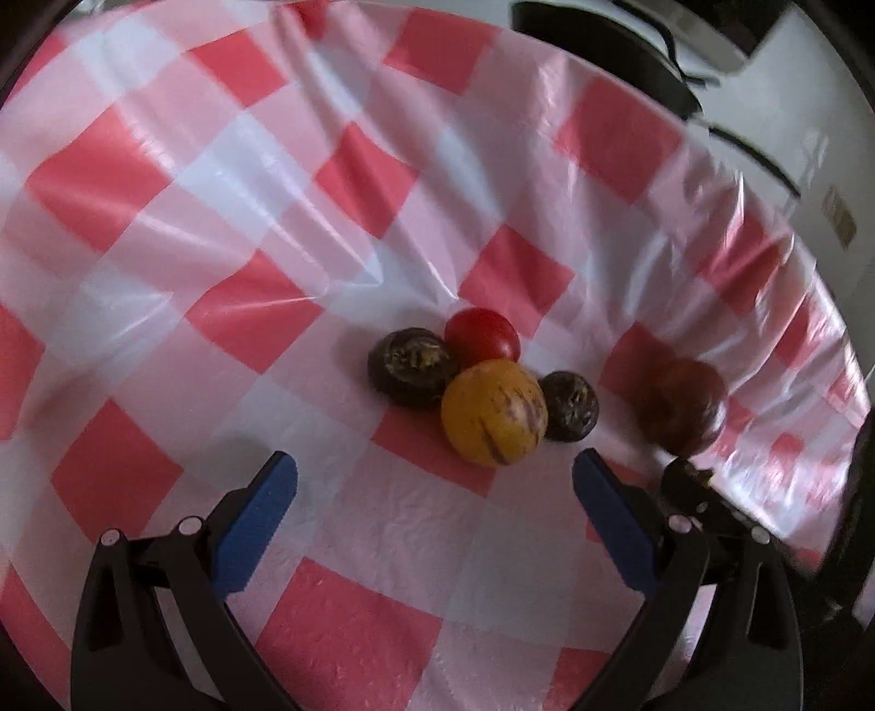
Input: width of the yellow fruit at (493, 412) more than 67 mm? Answer yes or no.
Output: No
Input: To get to the yellow fruit at (493, 412) in this view, which way must the apple slide, left or right?
Output: Left
Input: The apple doesn't move. Which way, right or left, does the dark chestnut need to travel in the image to reach it?
Output: Right
Input: For the apple, the stationary target, which direction must the tomato at (482, 337) be moved horizontally in the image?
Output: Right
